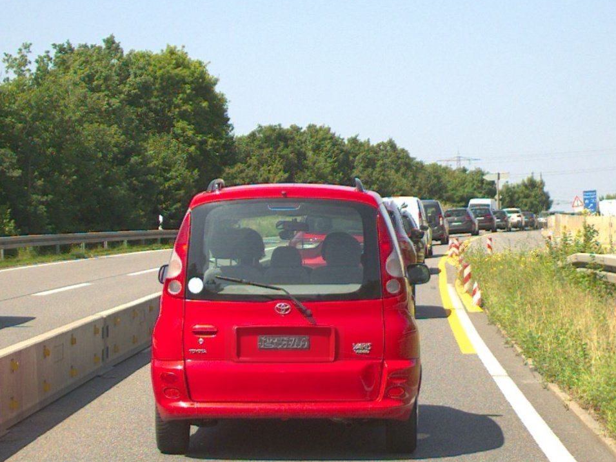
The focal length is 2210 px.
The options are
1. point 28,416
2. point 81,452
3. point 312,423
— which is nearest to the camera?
point 312,423

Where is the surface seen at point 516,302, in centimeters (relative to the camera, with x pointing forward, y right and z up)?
(2887, 273, -93)

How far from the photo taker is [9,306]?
30.7m

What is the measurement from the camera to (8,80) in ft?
217

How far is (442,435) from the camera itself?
14.8 meters

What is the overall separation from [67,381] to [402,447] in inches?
169

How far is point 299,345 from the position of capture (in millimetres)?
12863

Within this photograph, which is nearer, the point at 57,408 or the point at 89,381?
the point at 57,408

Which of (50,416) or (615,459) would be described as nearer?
(615,459)

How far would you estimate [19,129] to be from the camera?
76.7 m

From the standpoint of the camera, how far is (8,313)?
101 feet

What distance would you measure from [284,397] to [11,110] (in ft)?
209

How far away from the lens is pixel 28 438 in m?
14.6

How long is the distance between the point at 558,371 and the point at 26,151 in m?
56.6

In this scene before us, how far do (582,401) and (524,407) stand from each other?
1.45 feet

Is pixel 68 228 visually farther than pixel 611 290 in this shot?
Yes

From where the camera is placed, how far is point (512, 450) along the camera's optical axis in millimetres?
14123

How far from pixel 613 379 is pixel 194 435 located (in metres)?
4.72

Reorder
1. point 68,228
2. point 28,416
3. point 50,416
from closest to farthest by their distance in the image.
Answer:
1. point 28,416
2. point 50,416
3. point 68,228

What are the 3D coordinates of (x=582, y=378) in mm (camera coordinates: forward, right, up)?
(17565, 2185, -1165)

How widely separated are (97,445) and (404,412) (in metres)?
2.29

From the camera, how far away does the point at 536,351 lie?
22746 mm

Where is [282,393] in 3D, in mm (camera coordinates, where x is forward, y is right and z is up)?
(12795, -150, -936)
